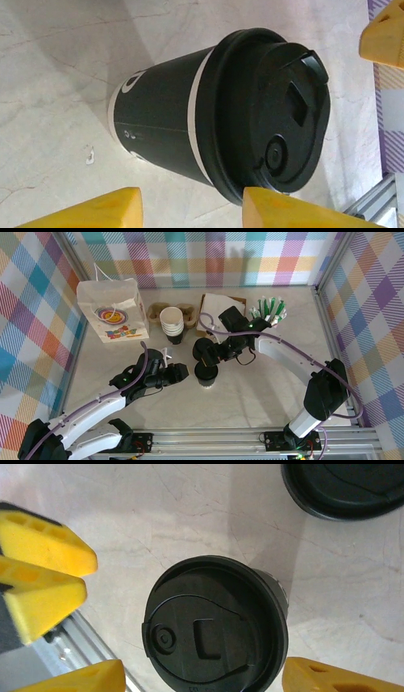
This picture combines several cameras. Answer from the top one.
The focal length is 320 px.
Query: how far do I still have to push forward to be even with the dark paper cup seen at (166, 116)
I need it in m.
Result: 0.063
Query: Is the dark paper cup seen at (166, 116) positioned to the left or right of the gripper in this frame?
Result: left
